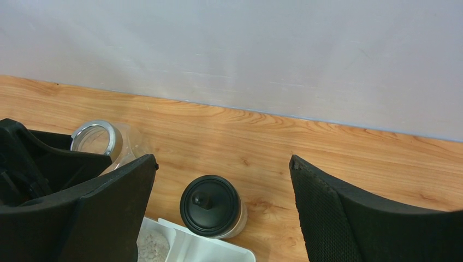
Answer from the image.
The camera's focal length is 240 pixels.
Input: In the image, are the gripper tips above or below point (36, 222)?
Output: above
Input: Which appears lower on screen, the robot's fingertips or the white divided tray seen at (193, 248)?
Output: the white divided tray seen at (193, 248)
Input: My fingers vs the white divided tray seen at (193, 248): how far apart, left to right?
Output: left by 43 mm
